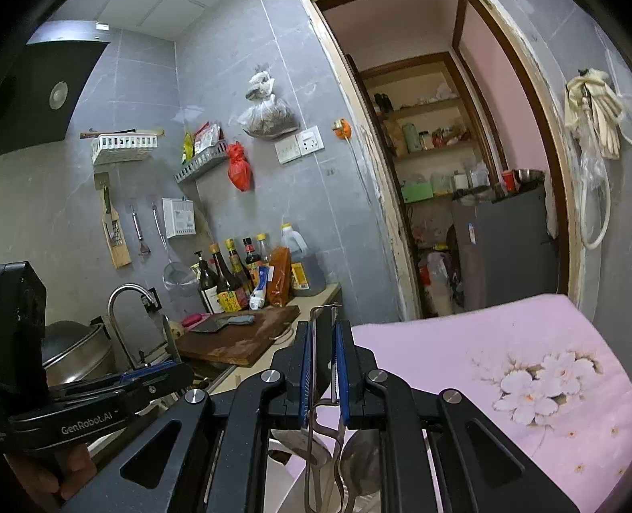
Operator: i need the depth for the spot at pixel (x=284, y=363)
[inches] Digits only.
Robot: 3.7
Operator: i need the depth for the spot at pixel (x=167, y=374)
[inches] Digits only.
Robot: 5.1
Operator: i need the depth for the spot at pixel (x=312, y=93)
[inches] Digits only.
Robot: 28.3
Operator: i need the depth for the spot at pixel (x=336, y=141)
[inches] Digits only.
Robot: 29.4
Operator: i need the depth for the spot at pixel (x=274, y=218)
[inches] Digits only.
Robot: 35.5
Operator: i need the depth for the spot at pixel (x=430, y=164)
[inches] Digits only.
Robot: 71.1
